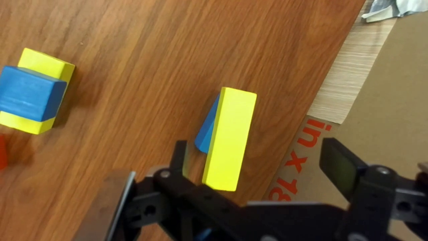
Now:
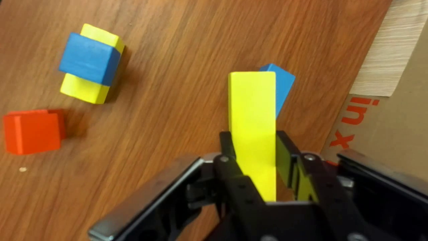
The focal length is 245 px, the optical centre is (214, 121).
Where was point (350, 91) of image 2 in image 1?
[307, 114]
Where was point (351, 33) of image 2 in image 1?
[310, 59]
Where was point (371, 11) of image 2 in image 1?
[331, 38]
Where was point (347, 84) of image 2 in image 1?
[304, 108]
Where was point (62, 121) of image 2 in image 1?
[4, 147]
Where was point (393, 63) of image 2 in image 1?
[347, 91]
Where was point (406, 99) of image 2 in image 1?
[354, 129]
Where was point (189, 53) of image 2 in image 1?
[146, 76]
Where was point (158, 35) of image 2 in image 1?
[112, 57]
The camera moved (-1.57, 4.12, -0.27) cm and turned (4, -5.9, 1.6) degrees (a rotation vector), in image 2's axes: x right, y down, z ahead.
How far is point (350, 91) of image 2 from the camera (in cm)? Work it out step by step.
Match in image 1: (307, 114)
Lens distortion: small
Without the rotation = (307, 114) rotated by (-4, 5.9, -1.6) degrees = (337, 128)
Shift in y = 128 − 91 = 37 px
Pixels from centre = 128 − 121 = 7 px
Depth = (focal length × move down − pixels from centre × move ahead) / shift = (245 × 4.12 − 7 × (-0.27)) / 37 = (1009.4 − (-1.89)) / 37 = 1011.29 / 37 = 27.3 cm
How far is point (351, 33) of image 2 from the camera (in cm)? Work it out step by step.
Match in image 1: (310, 59)
Lens distortion: small
Without the rotation = (310, 59) rotated by (-4, 5.9, -1.6) degrees = (337, 71)
Shift in y = 71 − 33 = 38 px
Pixels from centre = 71 − 121 = -50 px
Depth = (focal length × move down − pixels from centre × move ahead) / shift = (245 × 4.12 − (-50) × (-0.27)) / 38 = (1009.4 − 13.5) / 38 = 995.9 / 38 = 26.2 cm
